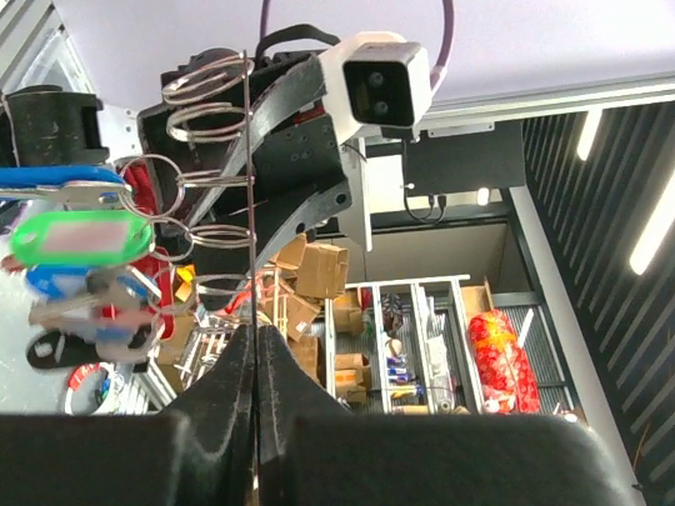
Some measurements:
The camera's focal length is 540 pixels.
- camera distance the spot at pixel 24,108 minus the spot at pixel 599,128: -3.77 metres
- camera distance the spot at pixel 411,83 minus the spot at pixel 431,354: -4.04 metres
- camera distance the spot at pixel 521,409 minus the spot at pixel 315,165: 3.71 metres
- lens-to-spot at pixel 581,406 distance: 4.32 metres
